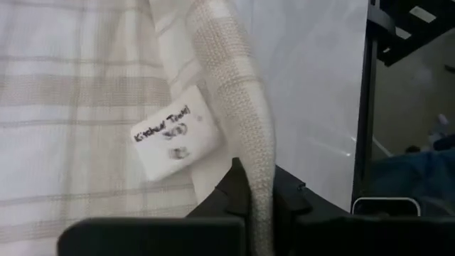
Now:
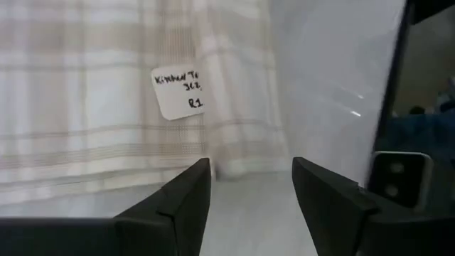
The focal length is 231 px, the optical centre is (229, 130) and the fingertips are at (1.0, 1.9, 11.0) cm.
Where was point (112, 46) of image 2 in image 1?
[35, 99]
